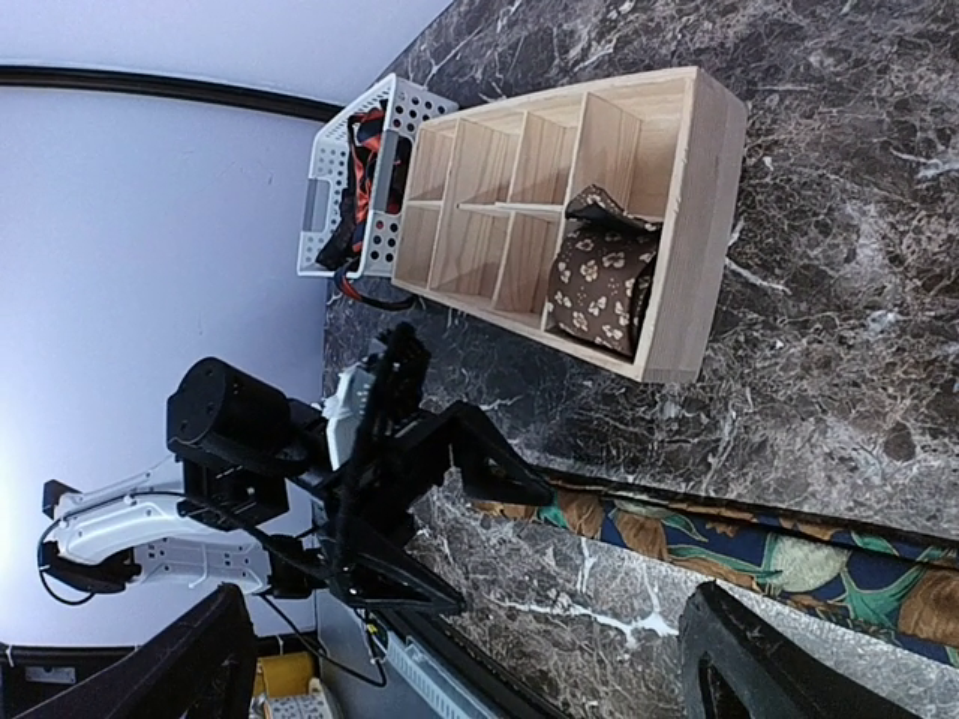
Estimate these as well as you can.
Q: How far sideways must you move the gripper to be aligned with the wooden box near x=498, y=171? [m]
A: right: 0.026
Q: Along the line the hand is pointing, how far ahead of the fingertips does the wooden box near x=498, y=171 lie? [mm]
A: 386
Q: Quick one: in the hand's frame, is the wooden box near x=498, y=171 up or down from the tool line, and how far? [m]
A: up: 0.053
